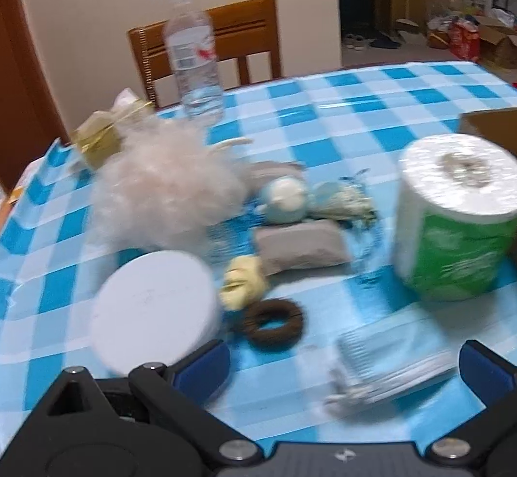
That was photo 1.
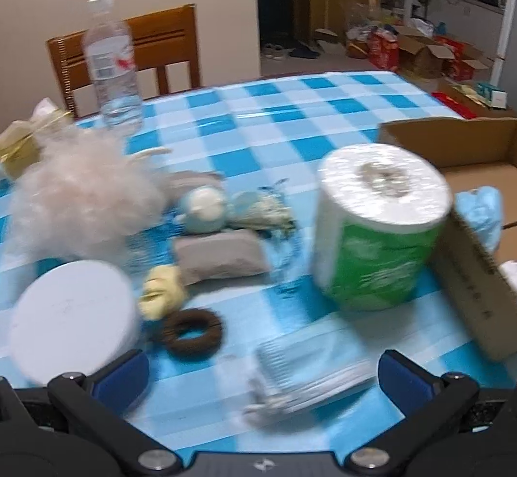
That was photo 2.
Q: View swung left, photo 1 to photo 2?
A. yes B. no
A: B
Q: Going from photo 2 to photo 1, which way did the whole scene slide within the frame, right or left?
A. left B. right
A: B
